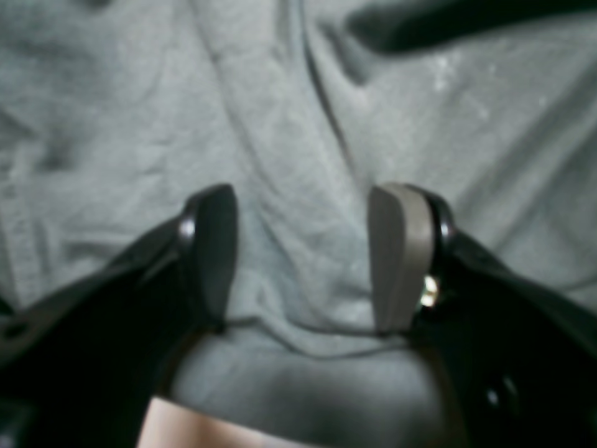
**Estimate how far from the lens the surface at (505, 298) is. Measure in millimetres. No need to be exact. Answer in JSON.**
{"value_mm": 66}

**In three-dimensional space, how far apart are the surface at (515, 411) and the surface at (505, 298)? Measure in millimetres. No need to be exact. Answer in JSON.**
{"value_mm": 22}

**What's the distance from my viewpoint to the surface at (143, 308)? Measure in millimetres. No need to be exact. Answer in JSON.**
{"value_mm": 75}

**What is the depth value of the surface at (109, 343)? Measure in millimetres. No need to be exact. Answer in JSON.**
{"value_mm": 67}

